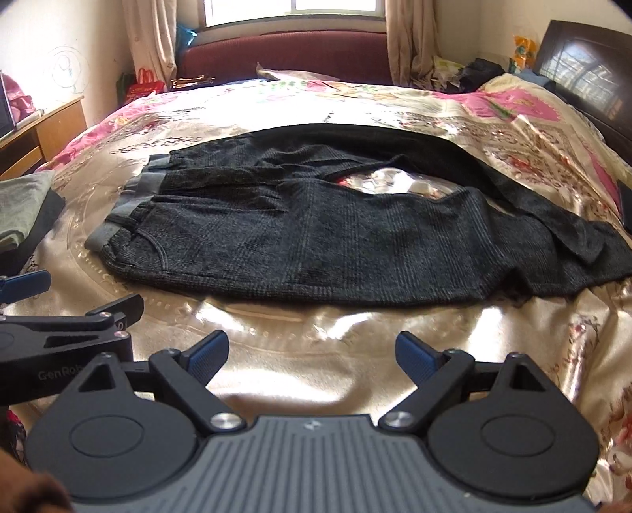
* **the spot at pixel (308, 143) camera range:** 50 cm
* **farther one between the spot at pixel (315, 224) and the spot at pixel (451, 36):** The spot at pixel (451, 36)
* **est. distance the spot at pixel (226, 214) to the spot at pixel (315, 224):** 12 cm
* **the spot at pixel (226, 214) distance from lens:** 35 cm
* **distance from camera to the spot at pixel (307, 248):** 28 cm
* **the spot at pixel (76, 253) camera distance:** 29 cm
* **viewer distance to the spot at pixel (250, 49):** 170 cm
